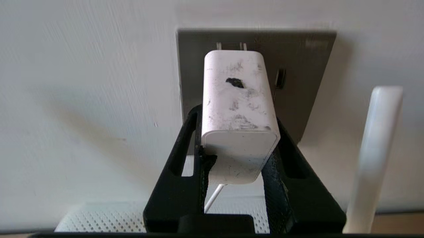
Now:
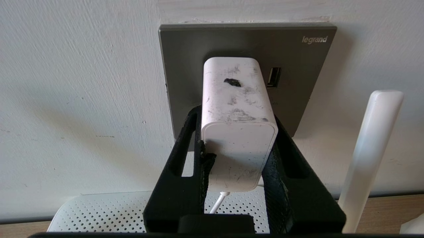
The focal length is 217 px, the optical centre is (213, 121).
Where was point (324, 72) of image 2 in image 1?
[328, 76]
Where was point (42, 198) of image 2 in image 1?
[47, 206]
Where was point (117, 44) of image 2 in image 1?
[137, 47]
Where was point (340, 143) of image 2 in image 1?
[346, 150]
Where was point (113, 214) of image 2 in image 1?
[118, 223]
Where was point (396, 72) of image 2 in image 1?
[395, 77]
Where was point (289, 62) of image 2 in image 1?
[294, 65]
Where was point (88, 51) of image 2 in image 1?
[110, 53]
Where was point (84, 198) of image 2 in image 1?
[89, 206]
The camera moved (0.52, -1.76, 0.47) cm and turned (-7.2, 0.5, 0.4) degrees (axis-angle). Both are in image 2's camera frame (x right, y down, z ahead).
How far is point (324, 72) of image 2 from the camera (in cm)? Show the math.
Match in image 1: (328, 76)
Lens distortion: small
Corrected for the turn = (328, 76) rotated by (7.2, -0.5, -0.4) degrees = (329, 46)
Shift in y = 46 - 72 = -26 px
Pixels from centre = 46 - 121 = -75 px
Depth = (focal length * move down - pixels from centre * move ahead) / shift = (217 * (-1.76) - (-75) * 0.47) / (-26) = (-381.92 - (-35.25)) / (-26) = -346.67 / (-26) = 13.3 cm
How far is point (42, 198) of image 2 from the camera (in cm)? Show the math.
Match in image 1: (47, 206)
Lens distortion: small
Corrected for the turn = (47, 206) rotated by (7.2, -0.5, -0.4) degrees = (51, 177)
Shift in y = 177 - 198 = -21 px
Pixels from centre = 177 - 121 = 56 px
Depth = (focal length * move down - pixels from centre * move ahead) / shift = (217 * (-1.76) - 56 * 0.47) / (-21) = (-381.92 - 26.32) / (-21) = -408.24 / (-21) = 19.4 cm
